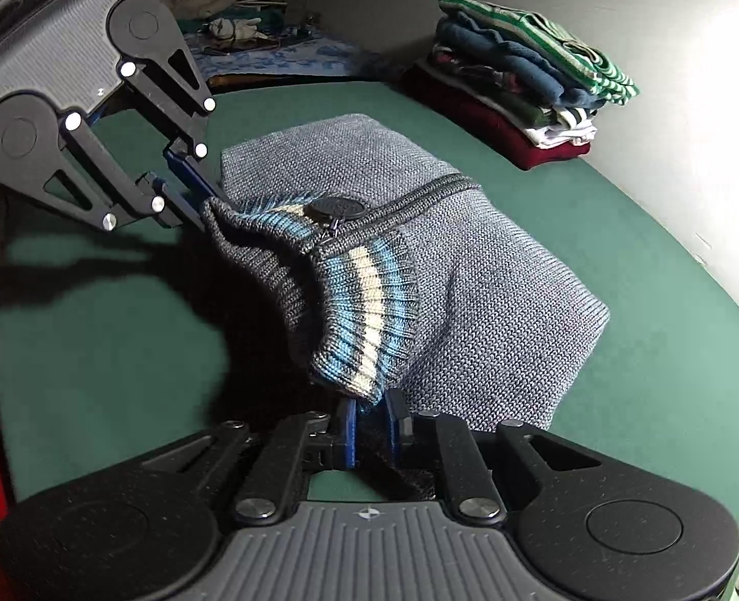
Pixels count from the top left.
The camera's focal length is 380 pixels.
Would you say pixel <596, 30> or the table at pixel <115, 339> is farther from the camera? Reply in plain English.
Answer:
Pixel <596, 30> is the farther one.
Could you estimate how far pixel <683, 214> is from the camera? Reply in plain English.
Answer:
458 millimeters from the camera.
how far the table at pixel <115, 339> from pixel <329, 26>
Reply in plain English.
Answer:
It's about 1101 millimeters.
